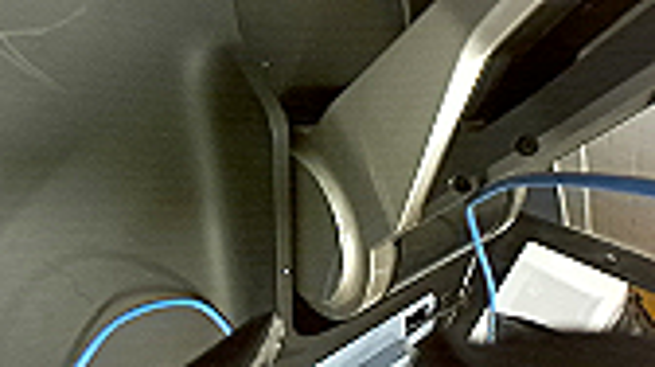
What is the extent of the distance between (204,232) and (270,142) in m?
0.075

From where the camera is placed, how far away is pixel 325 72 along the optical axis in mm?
283

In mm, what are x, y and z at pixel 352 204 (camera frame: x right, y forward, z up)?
(16, 186, -6)

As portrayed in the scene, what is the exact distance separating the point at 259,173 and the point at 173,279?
0.281ft

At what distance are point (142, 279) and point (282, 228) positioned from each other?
0.086m

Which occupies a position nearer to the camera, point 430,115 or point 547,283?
point 430,115

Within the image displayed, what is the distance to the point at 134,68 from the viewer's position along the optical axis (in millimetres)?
179

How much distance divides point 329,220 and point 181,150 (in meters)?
0.094

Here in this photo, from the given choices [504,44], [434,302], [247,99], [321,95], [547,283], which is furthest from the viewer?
[547,283]

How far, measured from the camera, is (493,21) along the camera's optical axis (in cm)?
14.6

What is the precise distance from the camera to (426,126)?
0.535 feet

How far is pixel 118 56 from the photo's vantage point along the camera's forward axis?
6.85 inches

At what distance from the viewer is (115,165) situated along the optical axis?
18.3 cm

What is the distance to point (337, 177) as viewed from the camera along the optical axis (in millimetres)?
191

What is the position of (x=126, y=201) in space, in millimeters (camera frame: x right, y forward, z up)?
(-107, 190, -4)

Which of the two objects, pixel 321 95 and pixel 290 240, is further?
pixel 321 95

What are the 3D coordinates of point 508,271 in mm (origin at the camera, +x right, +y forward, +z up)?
(476, 892, -201)

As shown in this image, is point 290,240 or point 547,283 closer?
point 290,240

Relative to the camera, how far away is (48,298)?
0.178 m

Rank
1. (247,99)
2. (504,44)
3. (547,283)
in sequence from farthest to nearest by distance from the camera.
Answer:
1. (547,283)
2. (247,99)
3. (504,44)

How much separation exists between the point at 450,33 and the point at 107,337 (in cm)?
24.0

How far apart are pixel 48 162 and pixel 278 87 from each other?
0.491 feet

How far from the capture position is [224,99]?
197mm
